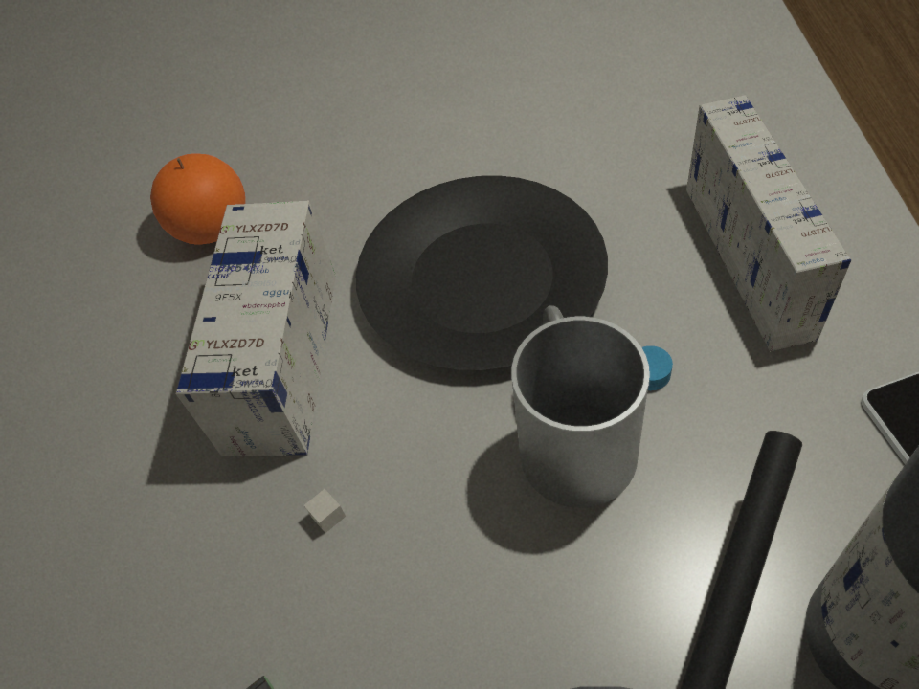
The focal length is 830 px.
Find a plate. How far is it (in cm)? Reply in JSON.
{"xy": [478, 269], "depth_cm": 69.3}
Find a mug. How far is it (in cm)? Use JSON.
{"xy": [579, 392], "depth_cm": 59.5}
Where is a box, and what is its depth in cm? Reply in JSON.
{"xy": [260, 332], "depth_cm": 56.9}
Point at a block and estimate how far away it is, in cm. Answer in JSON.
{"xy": [325, 510], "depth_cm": 56.7}
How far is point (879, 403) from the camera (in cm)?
57.8
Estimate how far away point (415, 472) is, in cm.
59.6
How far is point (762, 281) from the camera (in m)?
0.605
